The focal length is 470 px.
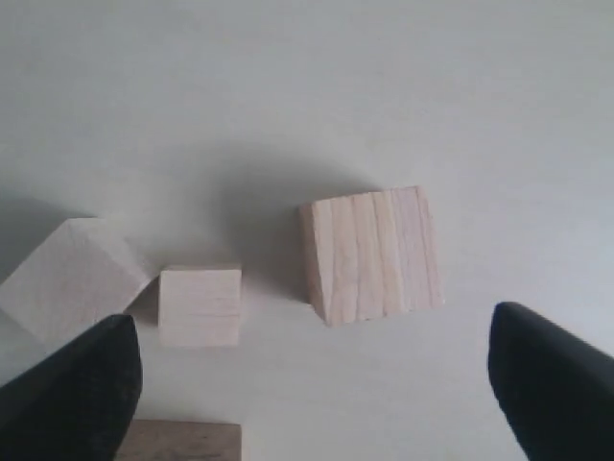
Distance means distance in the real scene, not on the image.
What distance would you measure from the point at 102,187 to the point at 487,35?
260 millimetres

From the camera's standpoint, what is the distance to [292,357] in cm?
28.7

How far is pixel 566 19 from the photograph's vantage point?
318 millimetres

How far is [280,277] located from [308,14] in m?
0.164

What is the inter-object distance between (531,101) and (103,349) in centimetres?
30.1

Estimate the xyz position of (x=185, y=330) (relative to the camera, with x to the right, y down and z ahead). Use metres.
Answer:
(-0.061, 0.060, 0.240)

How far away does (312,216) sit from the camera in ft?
0.755

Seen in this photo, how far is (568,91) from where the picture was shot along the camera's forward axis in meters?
0.315

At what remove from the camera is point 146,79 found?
0.283 meters

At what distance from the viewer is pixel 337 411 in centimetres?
28.9

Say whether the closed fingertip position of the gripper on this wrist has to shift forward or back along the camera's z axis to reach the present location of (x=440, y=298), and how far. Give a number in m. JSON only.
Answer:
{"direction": "forward", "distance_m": 0.111}

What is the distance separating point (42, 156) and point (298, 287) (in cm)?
16.7

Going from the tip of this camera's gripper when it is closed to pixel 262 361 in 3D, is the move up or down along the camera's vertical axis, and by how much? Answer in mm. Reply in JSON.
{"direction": "down", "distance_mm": 56}

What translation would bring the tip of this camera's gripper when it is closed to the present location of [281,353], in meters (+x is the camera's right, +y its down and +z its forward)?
(-0.016, 0.052, 0.166)

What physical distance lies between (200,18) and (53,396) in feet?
0.835

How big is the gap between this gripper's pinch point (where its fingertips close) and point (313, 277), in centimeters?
13.1

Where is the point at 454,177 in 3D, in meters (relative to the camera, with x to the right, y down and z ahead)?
(0.095, -0.022, 0.303)

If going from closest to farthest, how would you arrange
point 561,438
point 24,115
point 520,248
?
point 561,438, point 24,115, point 520,248

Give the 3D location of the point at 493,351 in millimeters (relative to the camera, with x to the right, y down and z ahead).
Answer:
(46, 34, 118)

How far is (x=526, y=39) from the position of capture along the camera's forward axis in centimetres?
31.3

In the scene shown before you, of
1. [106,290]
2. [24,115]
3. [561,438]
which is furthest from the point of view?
[24,115]

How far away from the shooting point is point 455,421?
299 mm

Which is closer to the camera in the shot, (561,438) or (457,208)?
(561,438)

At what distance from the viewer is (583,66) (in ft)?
1.042

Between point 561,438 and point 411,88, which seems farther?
point 411,88

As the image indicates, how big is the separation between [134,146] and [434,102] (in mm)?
187
